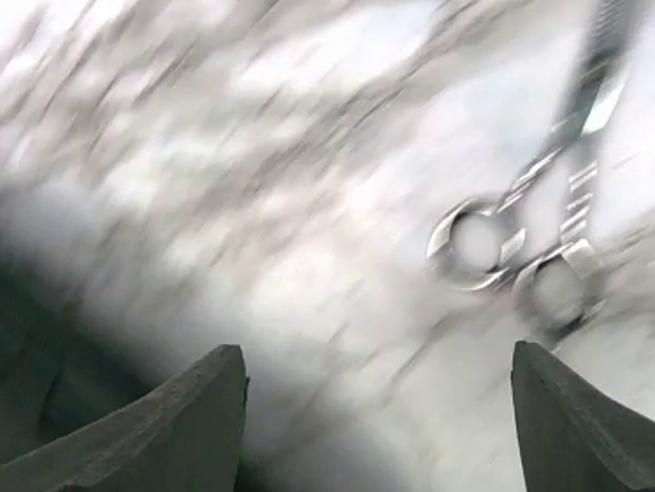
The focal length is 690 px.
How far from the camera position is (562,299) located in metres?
0.21

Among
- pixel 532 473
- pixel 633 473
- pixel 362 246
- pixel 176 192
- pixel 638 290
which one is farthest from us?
pixel 176 192

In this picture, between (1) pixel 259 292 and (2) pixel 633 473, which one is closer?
(2) pixel 633 473

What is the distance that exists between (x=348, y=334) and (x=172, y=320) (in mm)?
66

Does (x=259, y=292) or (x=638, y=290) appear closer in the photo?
(x=638, y=290)

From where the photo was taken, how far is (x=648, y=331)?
198 mm

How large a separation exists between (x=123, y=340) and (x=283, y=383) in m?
0.06

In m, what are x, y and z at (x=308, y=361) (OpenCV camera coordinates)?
(-0.006, 0.039, 0.237)

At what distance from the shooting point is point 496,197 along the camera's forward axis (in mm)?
213

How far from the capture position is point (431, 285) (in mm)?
221

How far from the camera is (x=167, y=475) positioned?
103mm

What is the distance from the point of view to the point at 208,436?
0.403ft

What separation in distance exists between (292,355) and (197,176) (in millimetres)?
71

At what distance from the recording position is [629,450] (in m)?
0.08

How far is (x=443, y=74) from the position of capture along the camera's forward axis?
0.716 ft

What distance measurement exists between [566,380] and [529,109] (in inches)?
4.70

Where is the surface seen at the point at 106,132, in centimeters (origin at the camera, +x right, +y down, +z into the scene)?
(-7.9, -4.1, 26.0)

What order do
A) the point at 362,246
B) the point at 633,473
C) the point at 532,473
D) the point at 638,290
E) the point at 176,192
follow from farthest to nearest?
the point at 176,192 > the point at 362,246 > the point at 638,290 > the point at 532,473 > the point at 633,473

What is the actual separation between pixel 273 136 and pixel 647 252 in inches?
5.00

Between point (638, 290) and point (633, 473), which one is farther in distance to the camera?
point (638, 290)

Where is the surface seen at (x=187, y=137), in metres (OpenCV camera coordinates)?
(-0.048, -0.038, 0.249)

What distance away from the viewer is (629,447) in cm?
8.2

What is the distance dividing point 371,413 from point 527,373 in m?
0.11
